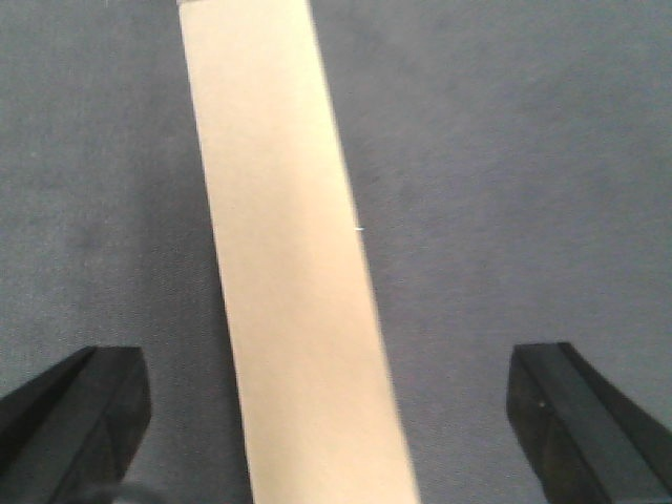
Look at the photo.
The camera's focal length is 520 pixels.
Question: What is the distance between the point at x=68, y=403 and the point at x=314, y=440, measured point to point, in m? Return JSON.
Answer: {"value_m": 0.083}

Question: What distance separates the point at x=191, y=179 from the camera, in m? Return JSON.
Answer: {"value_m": 0.353}

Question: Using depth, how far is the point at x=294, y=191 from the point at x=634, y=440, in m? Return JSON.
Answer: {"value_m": 0.120}

